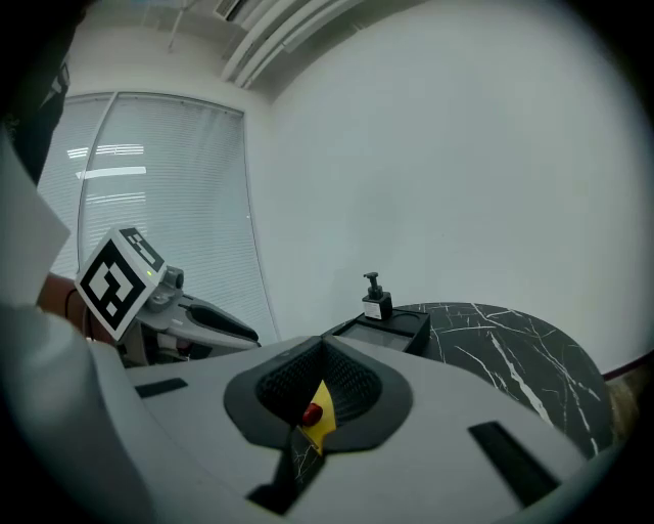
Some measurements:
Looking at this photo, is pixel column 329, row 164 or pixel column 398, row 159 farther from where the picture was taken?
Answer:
pixel column 329, row 164
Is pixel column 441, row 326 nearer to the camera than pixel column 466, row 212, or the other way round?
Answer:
pixel column 441, row 326
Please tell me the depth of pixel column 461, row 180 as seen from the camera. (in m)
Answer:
about 0.477 m
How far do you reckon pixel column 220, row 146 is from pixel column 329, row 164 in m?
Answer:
about 0.832 m
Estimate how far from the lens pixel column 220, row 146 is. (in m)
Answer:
about 0.823 m
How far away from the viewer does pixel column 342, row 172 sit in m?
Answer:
about 0.734 m
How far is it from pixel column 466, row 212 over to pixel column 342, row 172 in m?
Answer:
about 0.604 m
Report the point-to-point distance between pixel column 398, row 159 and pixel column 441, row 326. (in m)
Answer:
about 0.709 m
